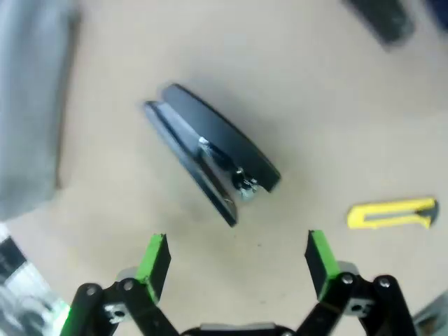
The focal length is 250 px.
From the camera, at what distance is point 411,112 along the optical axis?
0.664 feet

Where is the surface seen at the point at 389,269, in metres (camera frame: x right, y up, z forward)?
(0.208, -0.122, 0.252)

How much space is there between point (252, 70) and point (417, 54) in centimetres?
18.2

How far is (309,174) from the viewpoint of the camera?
0.722 feet

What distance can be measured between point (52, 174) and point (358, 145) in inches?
11.64

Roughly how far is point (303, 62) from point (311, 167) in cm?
9.4

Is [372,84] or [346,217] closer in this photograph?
[372,84]

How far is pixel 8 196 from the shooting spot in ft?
0.501

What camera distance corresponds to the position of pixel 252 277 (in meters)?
0.251

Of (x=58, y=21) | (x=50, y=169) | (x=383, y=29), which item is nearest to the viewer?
(x=58, y=21)

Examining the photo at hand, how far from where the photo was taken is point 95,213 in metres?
0.232

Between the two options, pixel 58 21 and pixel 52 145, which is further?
pixel 52 145

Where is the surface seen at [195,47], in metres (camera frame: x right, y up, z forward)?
(-0.024, 0.105, 0.192)

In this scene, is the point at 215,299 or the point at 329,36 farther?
the point at 215,299

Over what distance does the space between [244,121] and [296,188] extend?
7.7 centimetres

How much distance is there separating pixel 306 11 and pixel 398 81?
0.373 feet

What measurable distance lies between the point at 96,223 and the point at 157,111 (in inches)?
5.48

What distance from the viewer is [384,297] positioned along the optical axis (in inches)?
3.11

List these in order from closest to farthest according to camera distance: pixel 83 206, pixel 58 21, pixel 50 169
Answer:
pixel 58 21, pixel 50 169, pixel 83 206

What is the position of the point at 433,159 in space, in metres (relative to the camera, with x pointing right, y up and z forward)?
(0.238, 0.015, 0.215)

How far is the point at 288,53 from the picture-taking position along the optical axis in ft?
0.632

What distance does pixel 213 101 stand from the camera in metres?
0.204

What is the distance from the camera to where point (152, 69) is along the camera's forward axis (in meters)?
0.197
